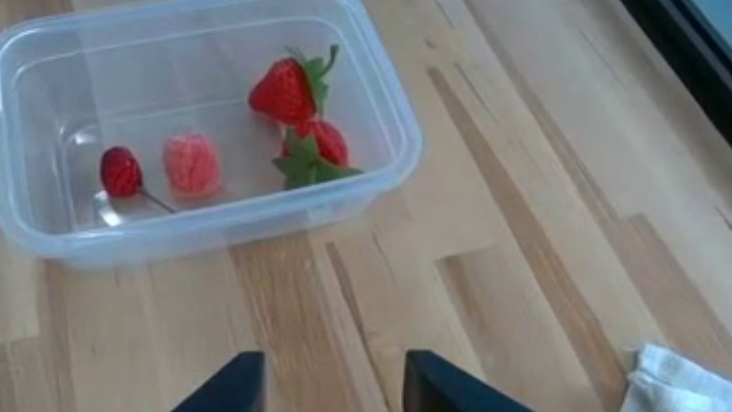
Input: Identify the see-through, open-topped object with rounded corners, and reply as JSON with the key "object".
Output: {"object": "plastic container"}
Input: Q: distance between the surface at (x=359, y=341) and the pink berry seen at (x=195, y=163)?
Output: 112 mm
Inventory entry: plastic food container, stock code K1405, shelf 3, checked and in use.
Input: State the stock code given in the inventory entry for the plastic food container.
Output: The stock code is K1405.
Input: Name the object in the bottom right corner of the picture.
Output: It is a piece of pale, whitish cloth.
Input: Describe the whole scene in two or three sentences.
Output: A clear plastic container sits on a wooden surface and holds four red and pink fruit-like items, two of them with green leaves. A pale piece of cloth lies at the lower right, and two dark gripper fingers show at the bottom edge. Part of a black-edged object with a bluish area is visible at the upper right.
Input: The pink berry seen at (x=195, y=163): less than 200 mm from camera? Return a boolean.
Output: False
